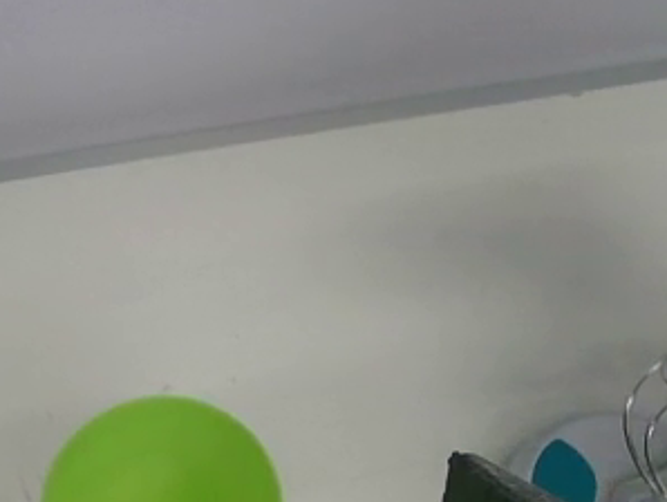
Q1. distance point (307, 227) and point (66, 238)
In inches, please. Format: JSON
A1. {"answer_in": 6.2}

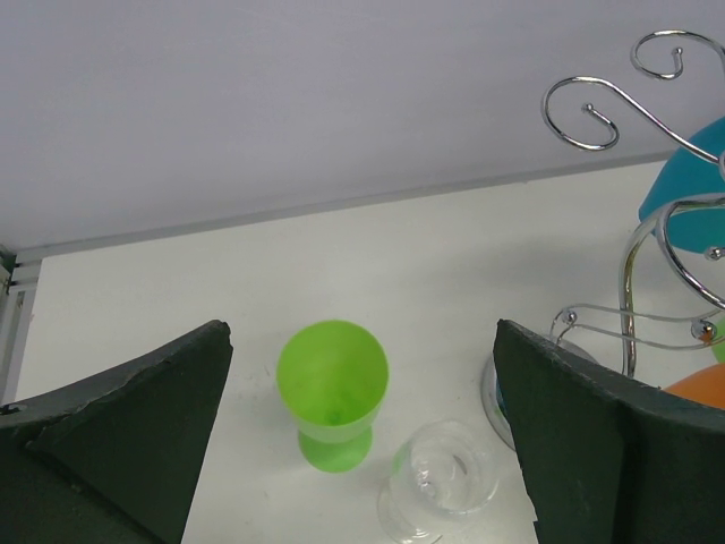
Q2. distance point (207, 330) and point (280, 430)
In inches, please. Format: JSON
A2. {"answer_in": 14.1}

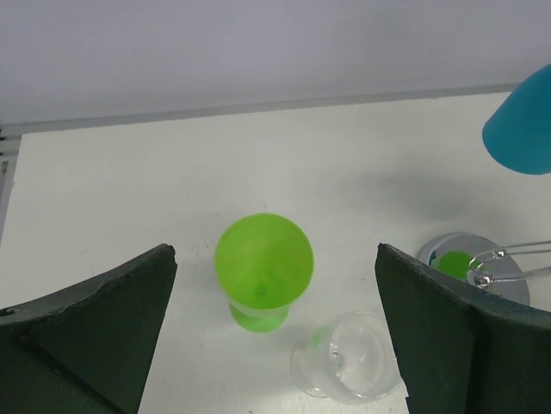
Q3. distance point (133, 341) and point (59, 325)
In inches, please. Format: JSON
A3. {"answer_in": 1.5}

